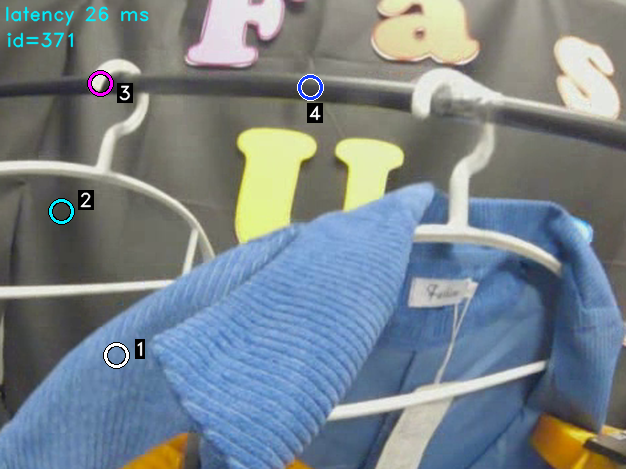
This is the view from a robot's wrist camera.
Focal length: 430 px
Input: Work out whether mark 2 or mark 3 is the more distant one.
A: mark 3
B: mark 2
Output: B: mark 2
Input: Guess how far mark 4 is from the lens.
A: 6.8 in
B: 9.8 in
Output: B: 9.8 in
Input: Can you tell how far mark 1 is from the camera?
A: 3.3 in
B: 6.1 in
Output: B: 6.1 in
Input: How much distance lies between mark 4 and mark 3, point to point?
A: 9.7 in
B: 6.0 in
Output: B: 6.0 in
